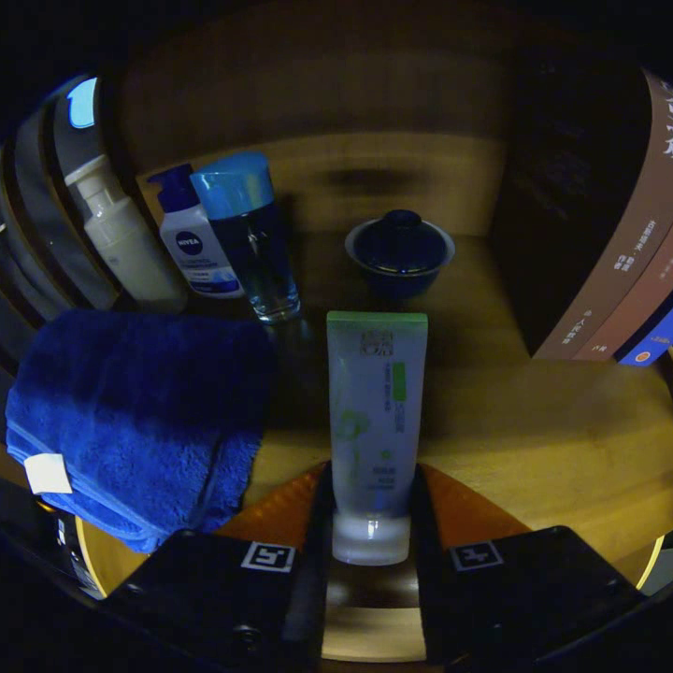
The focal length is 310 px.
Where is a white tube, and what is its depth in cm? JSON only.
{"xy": [374, 421], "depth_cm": 10.9}
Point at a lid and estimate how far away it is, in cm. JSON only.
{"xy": [399, 251], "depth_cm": 18.0}
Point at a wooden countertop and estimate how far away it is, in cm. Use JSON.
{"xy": [565, 439], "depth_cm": 15.6}
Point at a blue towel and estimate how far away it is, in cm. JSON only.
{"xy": [142, 421], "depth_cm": 10.6}
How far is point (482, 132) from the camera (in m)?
0.172
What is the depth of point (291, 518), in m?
0.087
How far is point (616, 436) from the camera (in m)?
0.152
